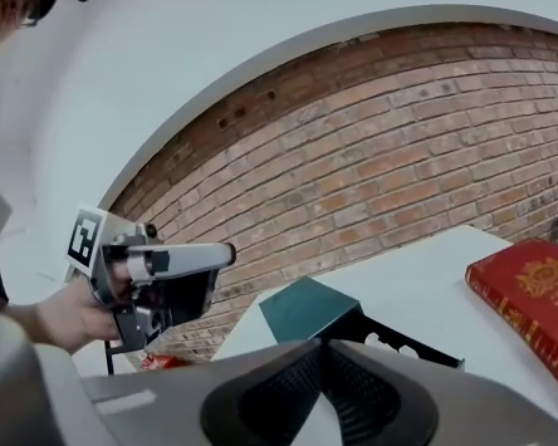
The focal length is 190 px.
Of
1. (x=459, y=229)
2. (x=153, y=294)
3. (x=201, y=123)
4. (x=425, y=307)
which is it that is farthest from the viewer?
(x=201, y=123)

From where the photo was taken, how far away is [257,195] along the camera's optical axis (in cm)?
66.8

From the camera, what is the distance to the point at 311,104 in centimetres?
55.4

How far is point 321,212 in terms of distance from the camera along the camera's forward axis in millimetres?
604

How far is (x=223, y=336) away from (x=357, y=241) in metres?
0.816

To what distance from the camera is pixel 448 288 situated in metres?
0.259

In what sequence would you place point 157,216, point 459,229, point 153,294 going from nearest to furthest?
point 153,294
point 459,229
point 157,216

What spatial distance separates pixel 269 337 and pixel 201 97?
70.4cm

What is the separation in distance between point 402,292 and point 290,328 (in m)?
0.252

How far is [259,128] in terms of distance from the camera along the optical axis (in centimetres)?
62.2

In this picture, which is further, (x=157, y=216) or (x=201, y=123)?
(x=157, y=216)

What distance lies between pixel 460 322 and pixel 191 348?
132.8 cm

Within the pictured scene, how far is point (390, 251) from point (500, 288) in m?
0.406

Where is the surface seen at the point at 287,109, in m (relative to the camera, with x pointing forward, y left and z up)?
(0.581, -0.013, 0.364)

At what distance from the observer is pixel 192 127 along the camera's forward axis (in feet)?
2.319

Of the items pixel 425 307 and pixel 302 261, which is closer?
pixel 425 307

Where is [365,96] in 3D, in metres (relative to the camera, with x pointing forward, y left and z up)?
(0.494, -0.239, 0.399)

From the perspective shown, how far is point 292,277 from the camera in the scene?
682 mm

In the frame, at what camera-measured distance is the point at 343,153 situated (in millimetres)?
548

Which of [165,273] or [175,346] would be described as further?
[175,346]

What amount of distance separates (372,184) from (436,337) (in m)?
0.458

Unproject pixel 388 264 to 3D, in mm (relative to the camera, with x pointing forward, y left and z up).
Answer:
(472, -312, -116)

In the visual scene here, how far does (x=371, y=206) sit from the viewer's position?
545 millimetres
